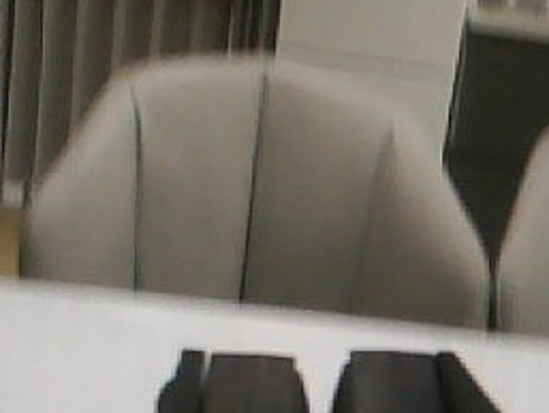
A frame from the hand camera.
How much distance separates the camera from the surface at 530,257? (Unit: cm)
112.0 cm.

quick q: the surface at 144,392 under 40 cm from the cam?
Nope.

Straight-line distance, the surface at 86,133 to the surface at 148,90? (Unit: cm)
8.7 cm.

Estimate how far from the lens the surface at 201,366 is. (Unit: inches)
4.4 in.

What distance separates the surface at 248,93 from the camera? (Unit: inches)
47.0 in.

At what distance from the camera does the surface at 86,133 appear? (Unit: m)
1.119 m.

